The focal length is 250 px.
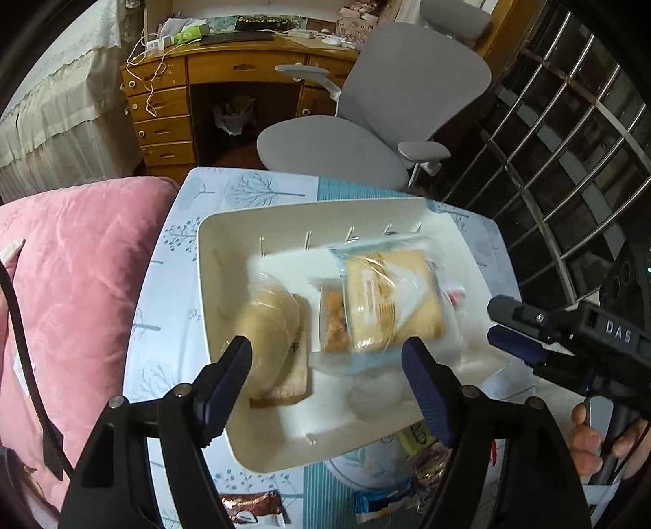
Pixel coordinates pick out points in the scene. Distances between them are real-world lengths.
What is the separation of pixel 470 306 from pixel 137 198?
0.697 metres

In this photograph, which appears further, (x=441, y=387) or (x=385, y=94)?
(x=385, y=94)

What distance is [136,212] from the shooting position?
0.442m

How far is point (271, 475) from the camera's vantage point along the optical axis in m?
0.205

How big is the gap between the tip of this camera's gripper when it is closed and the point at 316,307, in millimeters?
171

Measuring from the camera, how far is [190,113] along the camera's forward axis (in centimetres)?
85.0

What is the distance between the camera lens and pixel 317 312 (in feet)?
0.972

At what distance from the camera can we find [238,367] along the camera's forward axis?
99mm

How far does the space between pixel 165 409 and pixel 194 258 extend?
0.906ft

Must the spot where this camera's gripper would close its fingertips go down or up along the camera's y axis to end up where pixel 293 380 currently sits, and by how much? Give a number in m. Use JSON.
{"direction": "down", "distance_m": 0.075}

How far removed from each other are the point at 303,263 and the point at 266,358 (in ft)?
0.465

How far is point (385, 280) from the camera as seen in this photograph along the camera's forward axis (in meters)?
0.255

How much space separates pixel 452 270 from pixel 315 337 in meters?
0.208

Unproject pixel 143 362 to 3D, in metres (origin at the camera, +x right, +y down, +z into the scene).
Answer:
(-0.214, 0.103, 0.229)

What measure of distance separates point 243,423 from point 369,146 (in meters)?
0.898

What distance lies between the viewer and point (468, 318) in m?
0.296

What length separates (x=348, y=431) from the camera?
0.225 m

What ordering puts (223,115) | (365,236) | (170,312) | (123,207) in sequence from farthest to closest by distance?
(223,115), (123,207), (365,236), (170,312)

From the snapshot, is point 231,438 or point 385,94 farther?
point 385,94

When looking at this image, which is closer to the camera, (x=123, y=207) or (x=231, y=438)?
(x=231, y=438)

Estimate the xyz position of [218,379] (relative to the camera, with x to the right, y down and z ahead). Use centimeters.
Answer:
(-4.0, 3.9, 8.4)

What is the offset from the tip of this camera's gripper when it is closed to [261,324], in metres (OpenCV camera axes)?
(-0.061, 0.013, 0.109)

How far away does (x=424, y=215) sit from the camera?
1.119 ft

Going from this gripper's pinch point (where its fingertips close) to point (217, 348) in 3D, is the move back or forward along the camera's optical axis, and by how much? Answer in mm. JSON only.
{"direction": "forward", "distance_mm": 67}

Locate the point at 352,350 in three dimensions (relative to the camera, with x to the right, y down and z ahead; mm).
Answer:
(29, 76, 246)

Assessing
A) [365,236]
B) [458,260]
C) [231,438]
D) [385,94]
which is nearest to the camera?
[231,438]

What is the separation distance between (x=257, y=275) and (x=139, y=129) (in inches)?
47.30
